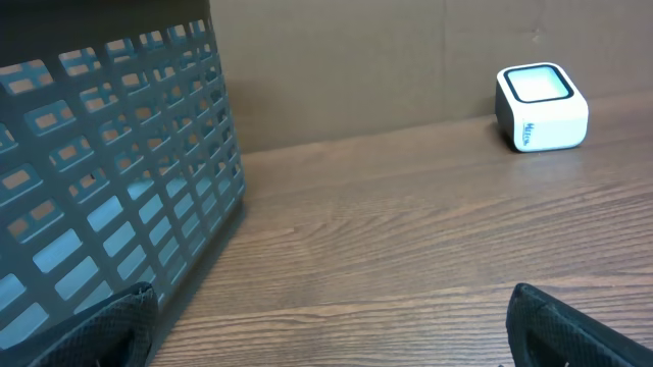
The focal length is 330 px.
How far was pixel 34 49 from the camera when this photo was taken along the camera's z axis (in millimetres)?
174

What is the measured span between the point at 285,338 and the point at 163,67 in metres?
0.251

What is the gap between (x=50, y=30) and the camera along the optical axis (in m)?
0.181

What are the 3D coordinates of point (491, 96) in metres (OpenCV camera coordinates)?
(0.288, -0.157, 0.584)

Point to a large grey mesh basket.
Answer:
(103, 194)

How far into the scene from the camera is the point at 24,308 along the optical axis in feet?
0.577

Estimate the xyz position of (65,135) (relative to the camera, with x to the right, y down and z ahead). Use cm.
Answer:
(-15.5, -2.9, 19.4)

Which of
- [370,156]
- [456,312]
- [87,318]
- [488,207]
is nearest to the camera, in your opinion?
[87,318]

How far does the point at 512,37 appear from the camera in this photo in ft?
1.760

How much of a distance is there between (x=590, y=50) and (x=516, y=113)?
0.788 ft

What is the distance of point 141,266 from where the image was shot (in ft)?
0.837

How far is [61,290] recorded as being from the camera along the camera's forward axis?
0.203 m

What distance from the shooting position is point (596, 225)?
0.322 m

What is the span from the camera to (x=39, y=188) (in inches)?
7.10

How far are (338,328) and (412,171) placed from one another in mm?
265

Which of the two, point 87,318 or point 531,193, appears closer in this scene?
point 87,318

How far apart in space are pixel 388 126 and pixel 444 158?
15.9 cm

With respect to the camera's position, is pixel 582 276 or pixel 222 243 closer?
pixel 582 276
